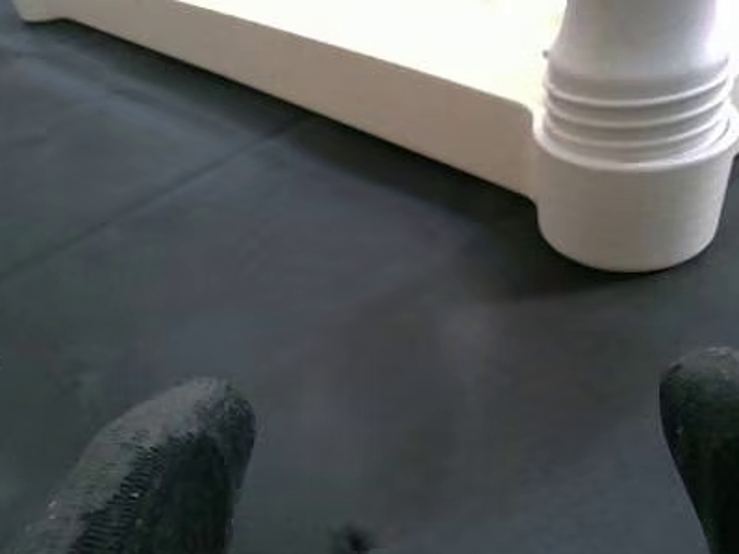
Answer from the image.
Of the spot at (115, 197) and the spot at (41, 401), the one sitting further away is the spot at (115, 197).
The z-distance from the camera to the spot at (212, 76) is 35 cm.
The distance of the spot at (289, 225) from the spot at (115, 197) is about 8 cm.
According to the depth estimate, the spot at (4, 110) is 36 cm from the camera.
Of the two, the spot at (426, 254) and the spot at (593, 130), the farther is the spot at (426, 254).
